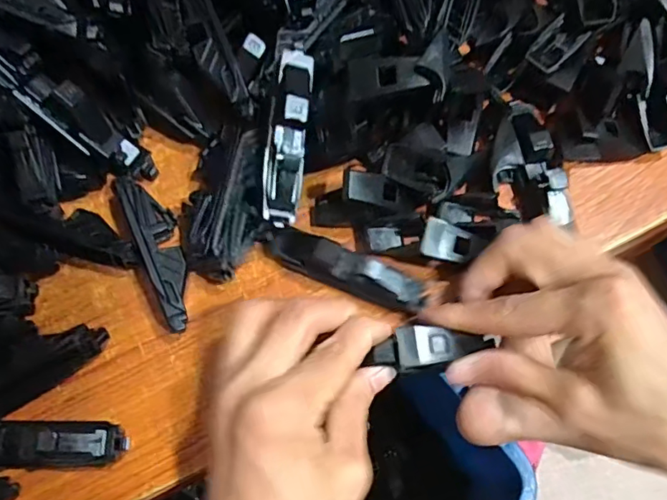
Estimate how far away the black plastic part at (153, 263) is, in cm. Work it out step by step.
Opposite edges: (125, 177), (183, 331)
True span ~ 7.6 cm
Apparent span = sqrt((183 - 125)**2 + (331 - 177)**2) = 165 px
Focal length ~ 550 px
Distance = focal length * true span / apparent span = 550 * 7.6 / 165 = 25.3 cm
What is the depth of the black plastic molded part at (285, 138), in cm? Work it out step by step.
Opposite edges: (295, 49), (277, 226)
True span ~ 8.0 cm
Apparent span = sqrt((295 - 277)**2 + (226 - 49)**2) = 178 px
Distance = focal length * true span / apparent span = 550 * 8.0 / 178 = 24.7 cm
